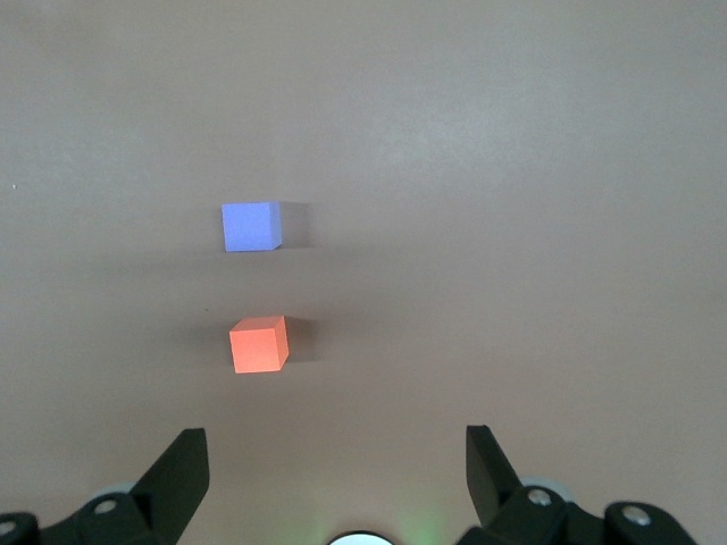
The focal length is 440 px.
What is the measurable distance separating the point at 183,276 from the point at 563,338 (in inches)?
21.99

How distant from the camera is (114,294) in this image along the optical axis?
644 millimetres

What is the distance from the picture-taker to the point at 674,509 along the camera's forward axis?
0.69m

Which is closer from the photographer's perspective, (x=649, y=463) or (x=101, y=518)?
(x=101, y=518)

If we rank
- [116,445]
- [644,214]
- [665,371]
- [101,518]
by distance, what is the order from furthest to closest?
1. [116,445]
2. [665,371]
3. [644,214]
4. [101,518]

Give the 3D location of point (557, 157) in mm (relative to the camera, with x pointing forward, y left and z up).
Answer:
(582, -254, 156)

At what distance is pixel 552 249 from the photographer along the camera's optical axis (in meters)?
0.61

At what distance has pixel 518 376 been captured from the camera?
2.130ft

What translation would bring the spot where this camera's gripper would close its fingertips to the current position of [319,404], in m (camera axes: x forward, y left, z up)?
(0.506, 0.060, -0.139)

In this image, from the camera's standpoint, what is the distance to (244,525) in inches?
28.35

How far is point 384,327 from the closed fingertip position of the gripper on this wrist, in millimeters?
478

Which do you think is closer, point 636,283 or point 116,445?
point 636,283

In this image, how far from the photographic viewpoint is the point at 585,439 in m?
0.67

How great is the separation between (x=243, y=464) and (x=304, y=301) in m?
0.29

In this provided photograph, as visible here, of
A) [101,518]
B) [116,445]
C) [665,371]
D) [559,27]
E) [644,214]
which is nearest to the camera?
[101,518]

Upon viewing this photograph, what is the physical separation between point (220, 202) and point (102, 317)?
0.26 m

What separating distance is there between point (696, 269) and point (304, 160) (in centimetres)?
56.3

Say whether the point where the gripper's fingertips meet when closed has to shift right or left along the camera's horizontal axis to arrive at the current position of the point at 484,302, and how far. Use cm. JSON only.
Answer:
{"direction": "right", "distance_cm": 17.9}

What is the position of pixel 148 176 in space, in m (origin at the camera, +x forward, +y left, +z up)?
(0.606, 0.302, 0.136)

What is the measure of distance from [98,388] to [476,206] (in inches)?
24.92

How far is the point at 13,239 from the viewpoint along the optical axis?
2.066 feet

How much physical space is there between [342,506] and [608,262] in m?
0.55

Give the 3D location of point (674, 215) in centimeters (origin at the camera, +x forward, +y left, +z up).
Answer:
(59.2, -41.9, 8.1)

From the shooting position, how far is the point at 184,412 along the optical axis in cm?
68.0

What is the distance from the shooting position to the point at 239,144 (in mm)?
593

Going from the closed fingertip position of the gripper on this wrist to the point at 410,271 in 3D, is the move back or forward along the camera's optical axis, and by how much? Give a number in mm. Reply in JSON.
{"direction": "forward", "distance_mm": 458}

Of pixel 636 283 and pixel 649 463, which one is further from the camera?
pixel 649 463
